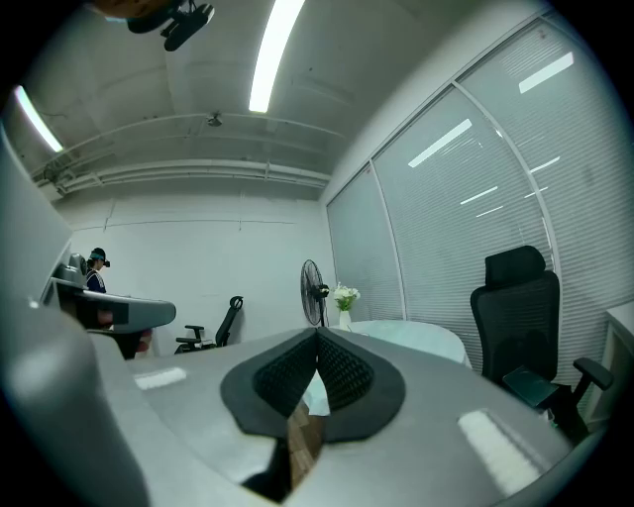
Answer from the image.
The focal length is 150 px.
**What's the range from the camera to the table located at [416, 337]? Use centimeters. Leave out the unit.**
74

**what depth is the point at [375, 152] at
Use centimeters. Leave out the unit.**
136

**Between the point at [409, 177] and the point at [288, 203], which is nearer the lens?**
point at [409, 177]

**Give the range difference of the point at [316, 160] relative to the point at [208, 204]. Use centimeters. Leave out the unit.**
69

